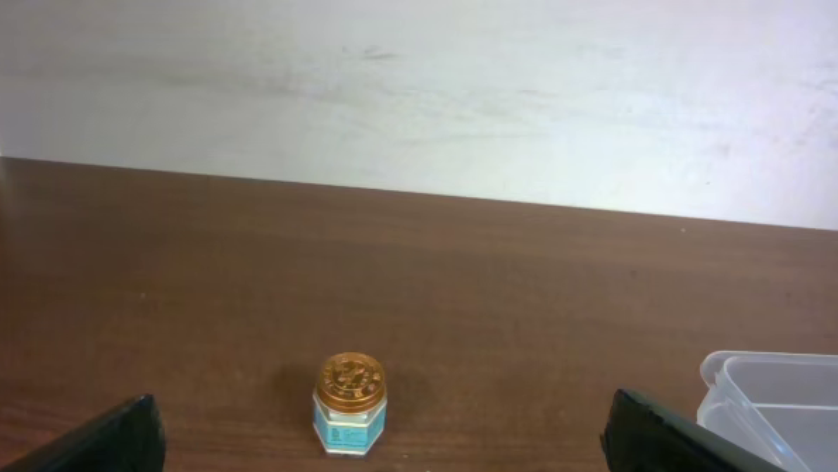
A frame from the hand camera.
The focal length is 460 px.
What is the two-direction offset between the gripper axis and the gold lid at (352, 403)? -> Shift 2.0 centimeters left and 11.2 centimeters down.
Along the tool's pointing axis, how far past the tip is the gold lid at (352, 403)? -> It's 12.0 centimeters.
